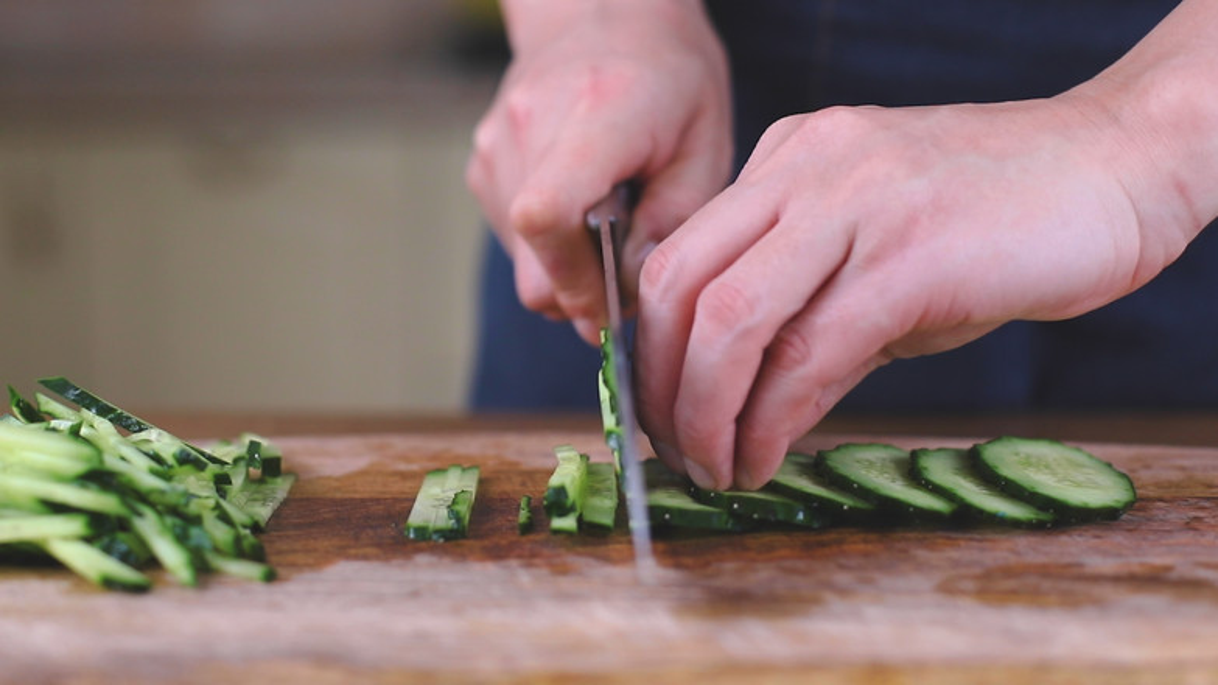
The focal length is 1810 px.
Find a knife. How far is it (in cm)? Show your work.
Position in the image: (632, 464)
Edge pixels: (610, 193), (644, 579)
Span in the image = sqrt((644 - 610)**2 + (579 - 193)**2) = 387 px
Actual span ~ 9.4 cm
Distance from the camera = focal length * actual span / span in the image = 1810 * 9.4 / 387 = 44.0 cm
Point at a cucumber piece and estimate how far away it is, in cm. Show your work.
Position in the image: (1057, 477)
Edge pixels: (976, 452), (1133, 502)
Span in the image = sqrt((1133 - 976)**2 + (502 - 452)**2) = 165 px
Actual span ~ 4.4 cm
Distance from the camera = focal length * actual span / span in the image = 1810 * 4.4 / 165 = 48.3 cm
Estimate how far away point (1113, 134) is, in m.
0.44
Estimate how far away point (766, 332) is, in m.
0.43
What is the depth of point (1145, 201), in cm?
44.6
